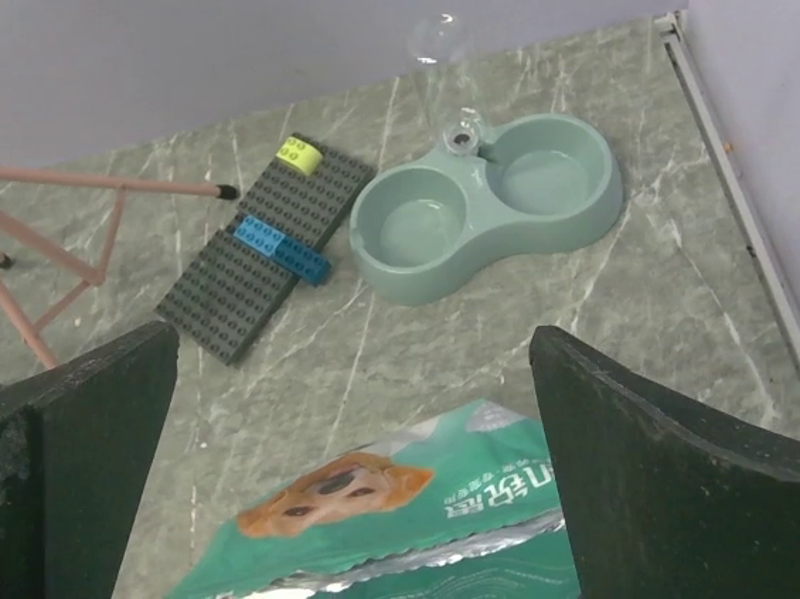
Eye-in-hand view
**Question:** Does the tall teal-green foil-lined bag @ column 435, row 499 lie left or right of the jaws?
A: right B: left
**Answer:** A

**Question:** Given the gripper's current pointing direction, how far ahead of the fingertips is the tall teal-green foil-lined bag @ column 435, row 499 (m)?
**Answer:** 0.023 m

